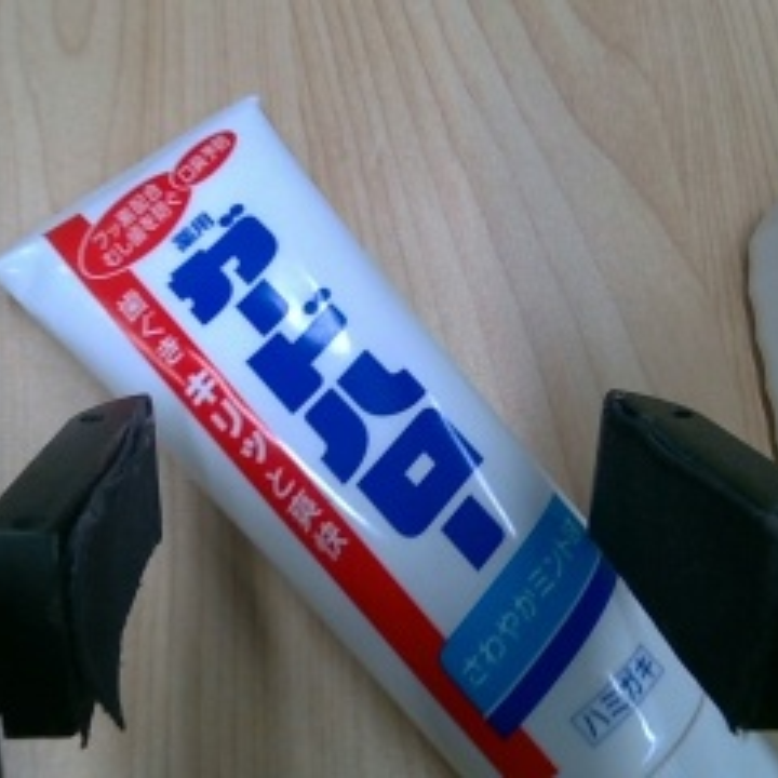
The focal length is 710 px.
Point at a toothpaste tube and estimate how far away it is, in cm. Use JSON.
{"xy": [345, 471], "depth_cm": 10.5}
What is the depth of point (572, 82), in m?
0.166
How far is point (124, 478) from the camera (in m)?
0.080
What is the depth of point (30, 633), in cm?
6.4
